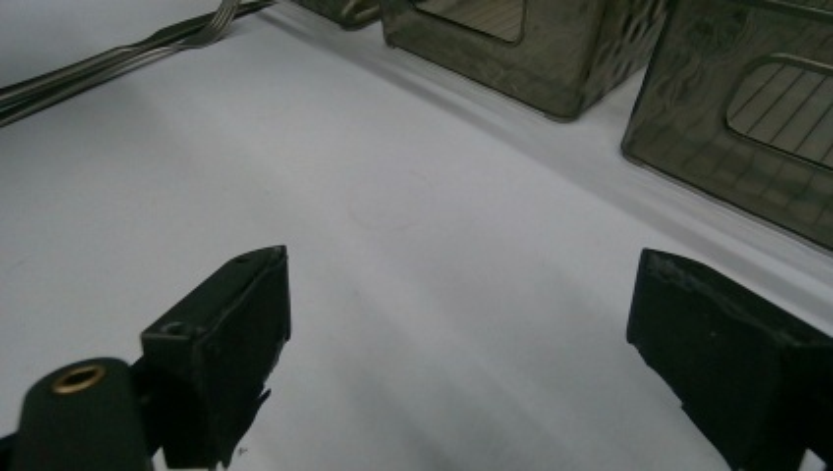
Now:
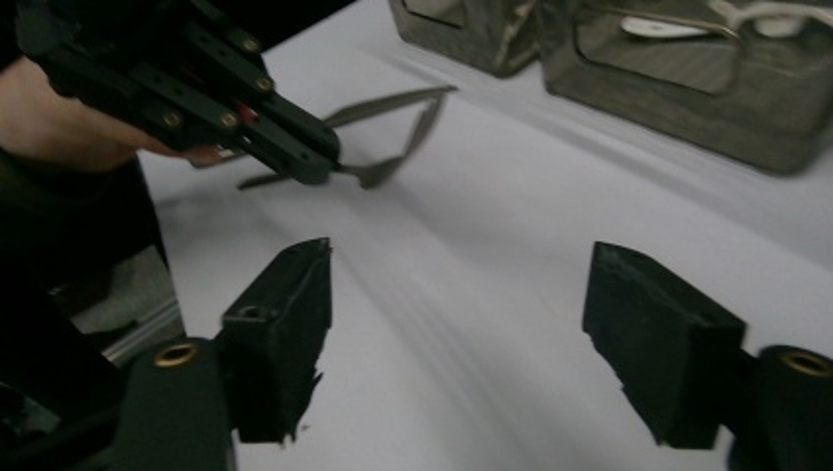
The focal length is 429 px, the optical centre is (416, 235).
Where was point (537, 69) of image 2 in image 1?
[379, 22]
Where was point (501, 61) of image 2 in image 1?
[347, 12]
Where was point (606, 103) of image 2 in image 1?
[434, 54]
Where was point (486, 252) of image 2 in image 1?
[306, 175]
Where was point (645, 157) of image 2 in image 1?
[462, 102]
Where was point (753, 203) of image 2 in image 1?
[540, 140]
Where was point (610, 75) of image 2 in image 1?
[436, 25]
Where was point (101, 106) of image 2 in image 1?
moved
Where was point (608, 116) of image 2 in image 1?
[436, 68]
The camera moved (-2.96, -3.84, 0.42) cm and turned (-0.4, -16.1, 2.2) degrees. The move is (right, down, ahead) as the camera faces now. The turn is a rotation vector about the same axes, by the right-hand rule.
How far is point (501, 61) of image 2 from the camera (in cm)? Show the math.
In image 1: (347, 12)
Lens distortion: small
Without the rotation = (347, 12) rotated by (0.4, 16.1, -2.2) degrees = (460, 10)
Disparity in y = 10 − 61 = -51 px
Pixels from centre = 10 − 235 = -225 px
Depth = (focal length × move down − pixels from centre × move ahead) / disparity = (429 × (-3.84) − (-225) × 0.42) / (-51) = (-1647.36 − (-94.5)) / (-51) = -1552.86 / (-51) = 30.4 cm
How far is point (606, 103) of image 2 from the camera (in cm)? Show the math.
In image 1: (434, 54)
Lens distortion: small
Without the rotation = (434, 54) rotated by (0.4, 16.1, -2.2) degrees = (552, 38)
Disparity in y = 38 − 103 = -65 px
Pixels from centre = 38 − 235 = -197 px
Depth = (focal length × move down − pixels from centre × move ahead) / disparity = (429 × (-3.84) − (-197) × 0.42) / (-65) = (-1647.36 − (-82.74)) / (-65) = -1564.62 / (-65) = 24.1 cm
